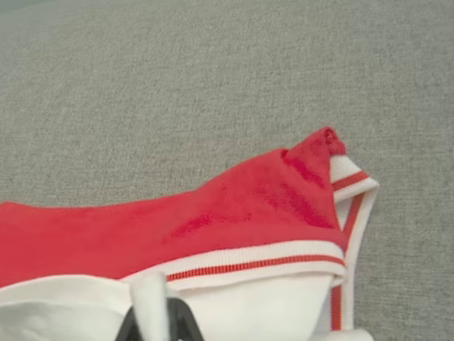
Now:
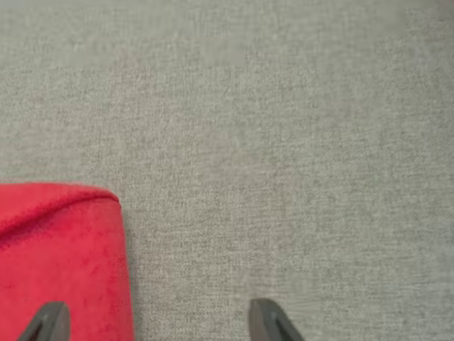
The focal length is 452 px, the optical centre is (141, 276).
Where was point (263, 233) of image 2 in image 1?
[398, 209]
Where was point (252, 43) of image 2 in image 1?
[385, 48]
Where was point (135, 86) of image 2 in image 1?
[269, 81]
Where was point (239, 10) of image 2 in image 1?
[372, 20]
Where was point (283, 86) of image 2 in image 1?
[418, 85]
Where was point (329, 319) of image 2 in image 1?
out of view
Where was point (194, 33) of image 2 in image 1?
[327, 38]
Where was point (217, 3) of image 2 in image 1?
[349, 14]
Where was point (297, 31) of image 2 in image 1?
[430, 39]
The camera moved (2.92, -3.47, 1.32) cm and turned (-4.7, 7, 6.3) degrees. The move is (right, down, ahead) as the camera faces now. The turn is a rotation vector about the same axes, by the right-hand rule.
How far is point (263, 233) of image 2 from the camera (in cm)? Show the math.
Same point in image 1: (398, 209)
Lens distortion: small
With the camera's turn undone = (398, 209) rotated by (4.7, -7, -6.3) degrees = (323, 152)
Parallax in y = 152 - 233 = -81 px
Pixels from centre = 152 - 276 = -124 px
Depth = (focal length * move down - pixels from centre * move ahead) / parallax = (452 * (-3.47) - (-124) * 1.32) / (-81) = (-1568.44 - (-163.68)) / (-81) = -1404.76 / (-81) = 17.3 cm
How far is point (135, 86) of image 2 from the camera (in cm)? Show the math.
Same point in image 1: (269, 81)
Lens distortion: small
With the camera's turn undone = (269, 81) rotated by (4.7, -7, -6.3) degrees = (191, 30)
Parallax in x = 191 - 135 = 56 px
Pixels from centre = 191 - 141 = 50 px
Depth = (focal length * move right - pixels from centre * move ahead) / parallax = (452 * 2.92 - 50 * 1.32) / 56 = (1319.84 - 66) / 56 = 1253.84 / 56 = 22.4 cm
